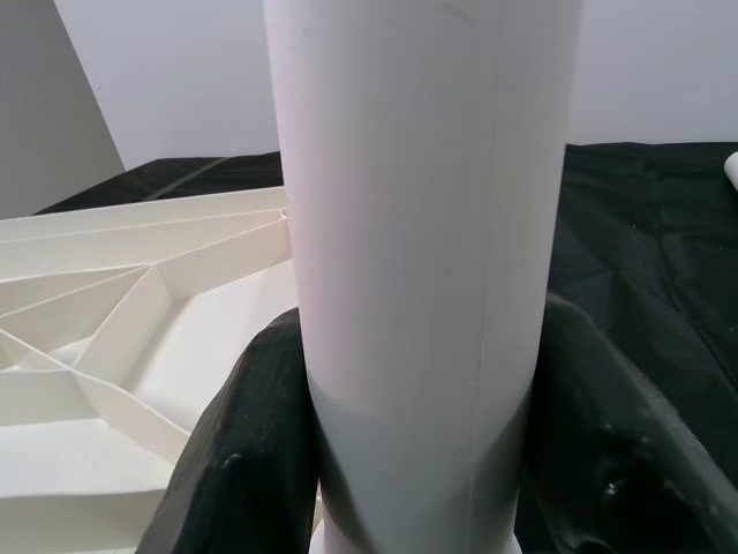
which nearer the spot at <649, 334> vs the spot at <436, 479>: The spot at <436, 479>
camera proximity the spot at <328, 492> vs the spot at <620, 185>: The spot at <328, 492>
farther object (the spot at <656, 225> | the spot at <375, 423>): The spot at <656, 225>
